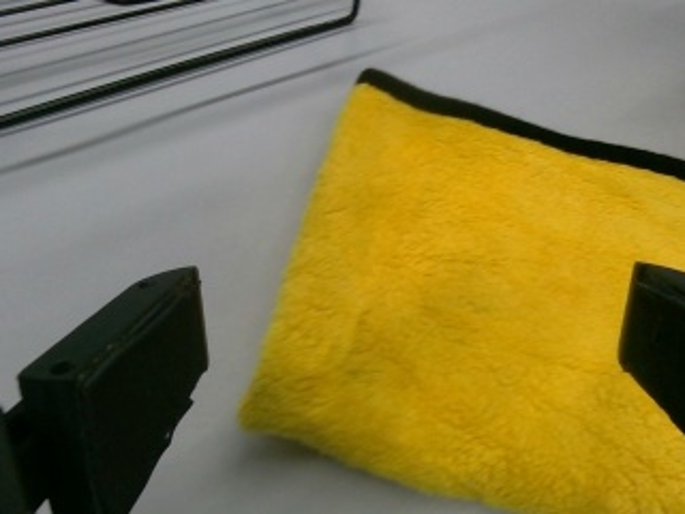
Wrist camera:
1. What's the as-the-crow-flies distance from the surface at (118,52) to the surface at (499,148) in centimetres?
18.6 cm.
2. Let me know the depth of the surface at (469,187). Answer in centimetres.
18.7 cm.
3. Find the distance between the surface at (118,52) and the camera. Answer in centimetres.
22.9 cm.
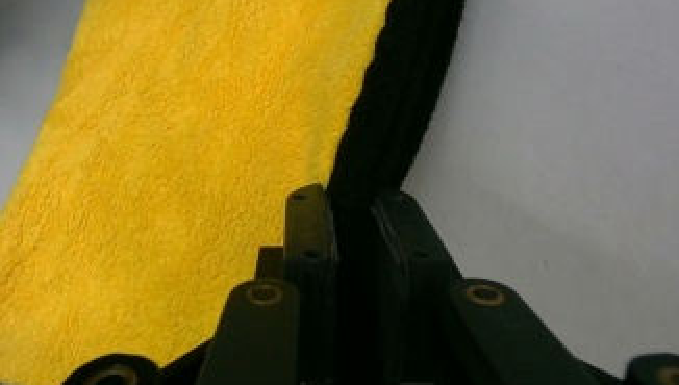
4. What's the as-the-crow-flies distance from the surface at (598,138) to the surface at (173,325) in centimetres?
12.3 cm.
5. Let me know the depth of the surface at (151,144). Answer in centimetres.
15.6 cm.
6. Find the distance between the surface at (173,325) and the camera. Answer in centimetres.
11.5 cm.
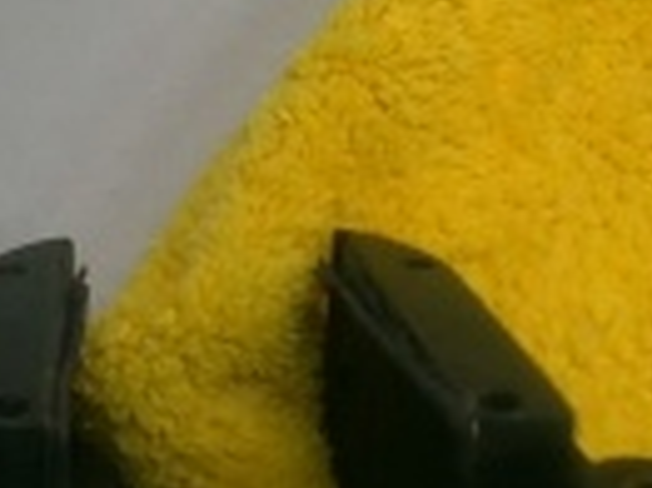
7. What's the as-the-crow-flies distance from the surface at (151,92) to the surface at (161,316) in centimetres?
4.6 cm.
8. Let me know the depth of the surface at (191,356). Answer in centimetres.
9.5 cm.
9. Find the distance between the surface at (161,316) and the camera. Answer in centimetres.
9.5 cm.
